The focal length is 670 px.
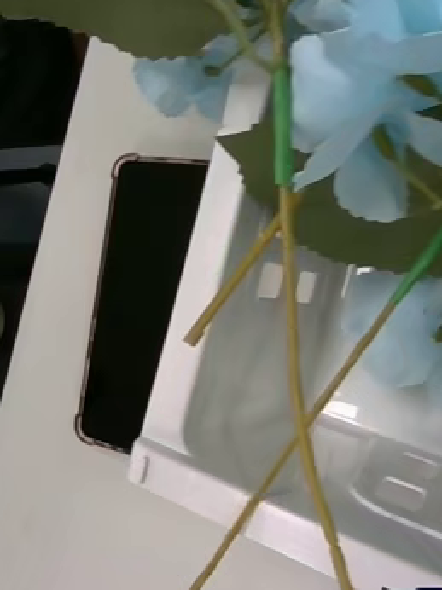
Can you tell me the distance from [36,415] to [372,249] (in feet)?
0.832

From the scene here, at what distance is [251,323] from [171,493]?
0.243 ft

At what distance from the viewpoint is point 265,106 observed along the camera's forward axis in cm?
23.5

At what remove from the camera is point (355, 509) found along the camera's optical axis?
0.231 metres

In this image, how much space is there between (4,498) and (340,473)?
0.807 feet

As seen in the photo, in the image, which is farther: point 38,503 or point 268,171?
point 38,503

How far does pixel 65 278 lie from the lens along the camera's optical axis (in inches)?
15.93

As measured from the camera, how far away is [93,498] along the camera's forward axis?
39.0 cm

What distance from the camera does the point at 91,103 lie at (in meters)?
0.401

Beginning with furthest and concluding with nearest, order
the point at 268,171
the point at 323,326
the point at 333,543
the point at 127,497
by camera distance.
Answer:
the point at 127,497, the point at 323,326, the point at 268,171, the point at 333,543

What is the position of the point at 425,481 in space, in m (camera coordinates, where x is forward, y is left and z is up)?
(0.274, -0.081, -0.074)

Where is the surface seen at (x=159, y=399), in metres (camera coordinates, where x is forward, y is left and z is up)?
(0.247, 0.023, -0.039)

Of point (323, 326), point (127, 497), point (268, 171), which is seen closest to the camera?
point (268, 171)

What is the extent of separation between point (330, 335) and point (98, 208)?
6.31 inches

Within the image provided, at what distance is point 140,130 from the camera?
385 mm

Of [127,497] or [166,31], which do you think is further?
[127,497]

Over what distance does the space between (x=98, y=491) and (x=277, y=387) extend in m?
0.147

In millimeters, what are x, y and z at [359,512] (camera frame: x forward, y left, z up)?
(230, -46, -73)

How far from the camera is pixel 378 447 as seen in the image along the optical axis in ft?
0.995

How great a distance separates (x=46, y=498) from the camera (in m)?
0.404

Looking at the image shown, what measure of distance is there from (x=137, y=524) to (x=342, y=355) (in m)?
0.155

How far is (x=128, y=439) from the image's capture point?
1.217 feet

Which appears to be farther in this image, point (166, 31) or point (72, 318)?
point (72, 318)
